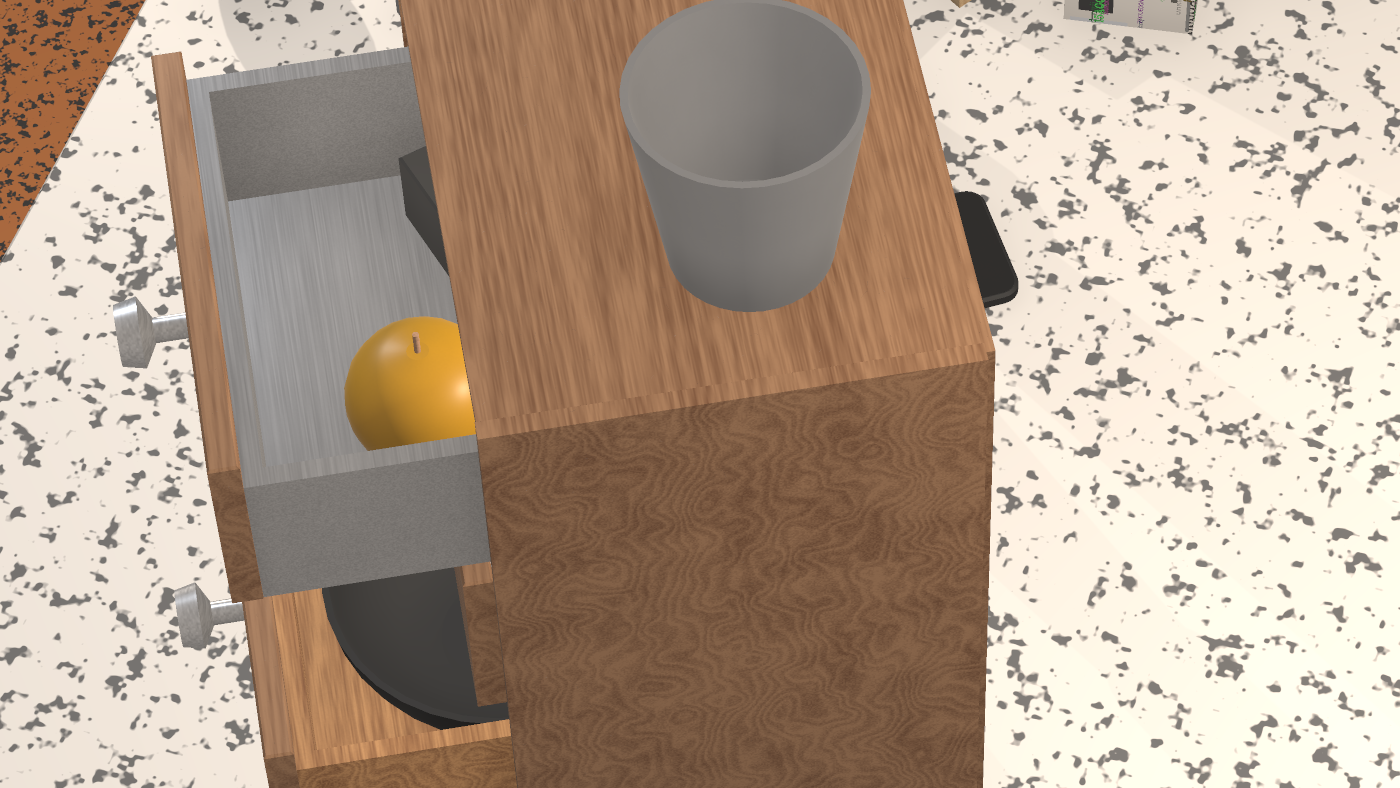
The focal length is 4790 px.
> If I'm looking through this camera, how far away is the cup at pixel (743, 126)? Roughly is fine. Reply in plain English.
1.8 m, roughly.
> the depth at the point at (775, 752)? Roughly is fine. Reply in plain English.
Somewhere near 1.9 m.
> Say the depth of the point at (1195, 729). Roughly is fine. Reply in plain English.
I'd say 2.2 m.
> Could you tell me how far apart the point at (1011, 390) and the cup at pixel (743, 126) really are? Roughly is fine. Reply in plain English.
About 0.6 m, straight-line.
